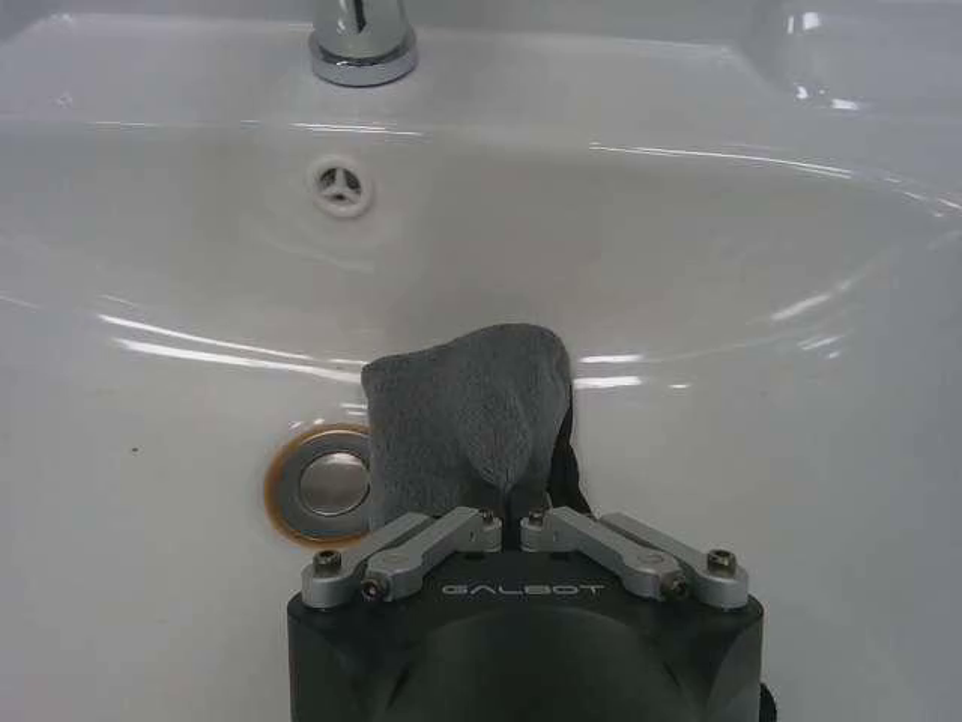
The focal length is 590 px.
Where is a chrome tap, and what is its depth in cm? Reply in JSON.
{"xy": [363, 38], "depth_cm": 25.2}
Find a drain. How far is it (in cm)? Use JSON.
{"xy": [341, 188], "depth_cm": 25.1}
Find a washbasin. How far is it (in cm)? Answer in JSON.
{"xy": [737, 248], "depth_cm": 24.5}
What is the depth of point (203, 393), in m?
0.289
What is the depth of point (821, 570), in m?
0.236
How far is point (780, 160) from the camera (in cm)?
23.2
